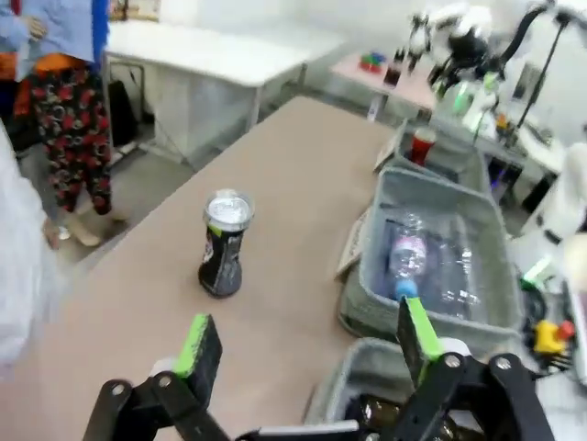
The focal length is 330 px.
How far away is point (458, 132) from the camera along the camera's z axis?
5.168 ft

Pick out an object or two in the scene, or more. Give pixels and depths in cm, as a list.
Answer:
- black can (223,243): 34.5 cm
- red can (421,145): 63.7 cm

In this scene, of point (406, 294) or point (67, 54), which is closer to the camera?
point (406, 294)

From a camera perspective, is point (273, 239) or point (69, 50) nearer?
point (273, 239)

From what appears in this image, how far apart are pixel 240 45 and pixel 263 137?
0.864 metres

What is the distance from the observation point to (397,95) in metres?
1.568

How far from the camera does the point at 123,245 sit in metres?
0.430

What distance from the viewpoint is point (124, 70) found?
1897 mm

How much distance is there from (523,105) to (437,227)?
208.5 cm

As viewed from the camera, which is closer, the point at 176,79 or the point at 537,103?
the point at 176,79

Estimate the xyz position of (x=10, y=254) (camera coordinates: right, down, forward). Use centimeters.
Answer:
(-41.2, 4.0, 35.5)

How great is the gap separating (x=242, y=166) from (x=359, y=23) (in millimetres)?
2795

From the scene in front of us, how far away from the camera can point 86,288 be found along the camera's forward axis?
0.367m

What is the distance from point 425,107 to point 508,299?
1.419 metres

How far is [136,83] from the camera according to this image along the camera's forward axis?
199.9 centimetres

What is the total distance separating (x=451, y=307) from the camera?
1.495ft

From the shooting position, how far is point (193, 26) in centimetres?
159.1

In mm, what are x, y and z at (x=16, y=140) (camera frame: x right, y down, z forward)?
(-1387, -430, 1206)
